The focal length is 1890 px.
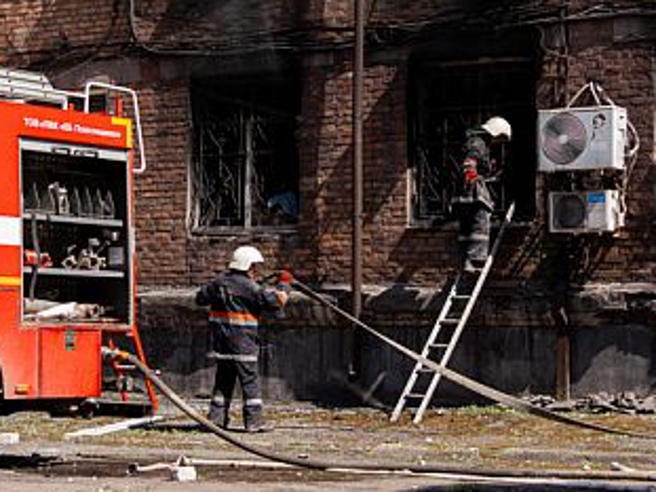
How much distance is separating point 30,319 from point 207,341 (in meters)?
6.46

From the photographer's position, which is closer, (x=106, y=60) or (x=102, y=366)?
(x=102, y=366)

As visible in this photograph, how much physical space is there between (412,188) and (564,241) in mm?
1825

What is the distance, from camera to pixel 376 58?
63.7 ft

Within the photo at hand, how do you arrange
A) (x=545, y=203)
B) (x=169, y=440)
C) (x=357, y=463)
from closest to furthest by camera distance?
(x=357, y=463), (x=169, y=440), (x=545, y=203)

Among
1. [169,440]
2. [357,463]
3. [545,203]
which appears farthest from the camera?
[545,203]

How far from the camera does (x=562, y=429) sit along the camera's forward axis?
53.1 feet

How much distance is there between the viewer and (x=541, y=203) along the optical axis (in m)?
18.4

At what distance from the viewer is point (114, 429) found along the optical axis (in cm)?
1566

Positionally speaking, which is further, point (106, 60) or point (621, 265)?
point (106, 60)

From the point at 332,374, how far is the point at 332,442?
3.93 m

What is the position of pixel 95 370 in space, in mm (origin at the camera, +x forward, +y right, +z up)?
(14163, -1723, -923)

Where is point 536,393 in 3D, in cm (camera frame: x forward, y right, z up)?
(1826, 201, -142)

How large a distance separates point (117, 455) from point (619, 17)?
6883 mm

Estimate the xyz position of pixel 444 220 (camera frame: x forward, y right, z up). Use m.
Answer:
(19.00, 1.16, 0.25)

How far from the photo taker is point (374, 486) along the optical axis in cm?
1183

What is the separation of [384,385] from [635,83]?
3941mm

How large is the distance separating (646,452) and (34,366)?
446 cm

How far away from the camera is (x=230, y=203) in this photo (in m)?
20.5

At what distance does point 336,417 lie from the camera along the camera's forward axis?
1825 cm

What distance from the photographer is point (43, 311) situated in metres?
14.0

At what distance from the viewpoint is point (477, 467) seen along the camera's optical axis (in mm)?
12935
